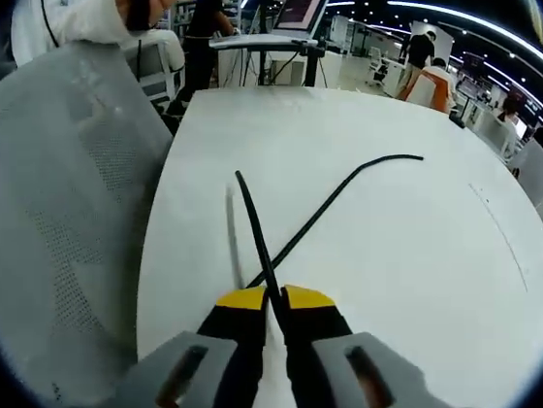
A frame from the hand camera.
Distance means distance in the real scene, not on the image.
[INFO] d(the spot at pixel (420, 213), the spot at pixel (354, 314)): 17.0 cm.
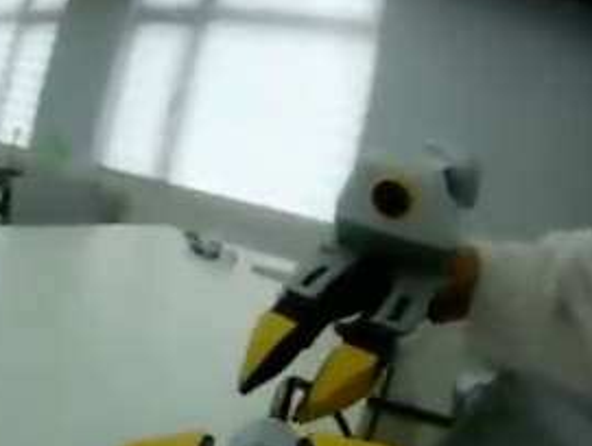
[INFO] d(the spot at pixel (551, 226), the spot at pixel (12, 134)): 354.1 cm.
